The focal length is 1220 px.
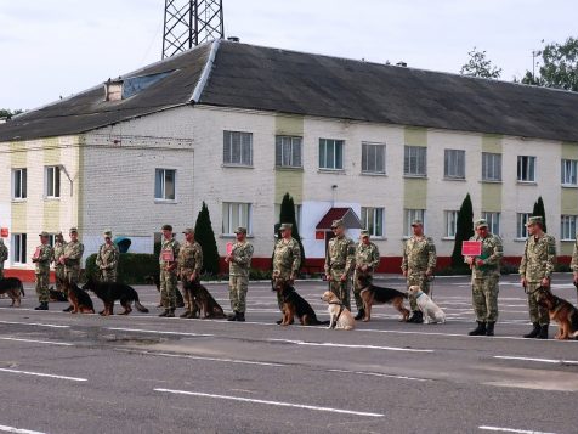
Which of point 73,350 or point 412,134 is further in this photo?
point 412,134

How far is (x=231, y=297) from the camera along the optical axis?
24582mm

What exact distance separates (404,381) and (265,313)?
13998 mm

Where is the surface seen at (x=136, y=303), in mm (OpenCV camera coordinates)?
(-3434, 1944, 27434)

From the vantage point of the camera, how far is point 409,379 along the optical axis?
1442 cm

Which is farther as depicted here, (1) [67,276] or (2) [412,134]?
(2) [412,134]

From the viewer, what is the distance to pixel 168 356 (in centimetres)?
1711

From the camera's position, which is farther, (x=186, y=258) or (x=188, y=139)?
(x=188, y=139)

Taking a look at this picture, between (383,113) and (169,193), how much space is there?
12580mm

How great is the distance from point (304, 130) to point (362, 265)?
3025 cm

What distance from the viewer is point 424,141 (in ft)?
191

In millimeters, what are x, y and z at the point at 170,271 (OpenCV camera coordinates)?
(-2590, 1196, 26660)

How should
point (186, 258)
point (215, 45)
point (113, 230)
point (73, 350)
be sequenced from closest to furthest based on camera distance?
point (73, 350), point (186, 258), point (113, 230), point (215, 45)

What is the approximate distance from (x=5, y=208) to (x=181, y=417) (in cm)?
4131

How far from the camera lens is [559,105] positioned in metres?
69.5

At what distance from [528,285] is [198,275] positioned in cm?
788

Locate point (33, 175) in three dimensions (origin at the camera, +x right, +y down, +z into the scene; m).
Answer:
(-10.44, -1.69, 49.54)

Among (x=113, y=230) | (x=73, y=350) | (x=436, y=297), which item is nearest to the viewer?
(x=73, y=350)

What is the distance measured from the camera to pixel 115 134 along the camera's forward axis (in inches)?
1857

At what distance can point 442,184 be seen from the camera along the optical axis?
2345 inches

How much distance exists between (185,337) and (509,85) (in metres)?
52.0

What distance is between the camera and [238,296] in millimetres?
24339

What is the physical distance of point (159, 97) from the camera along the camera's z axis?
52270mm
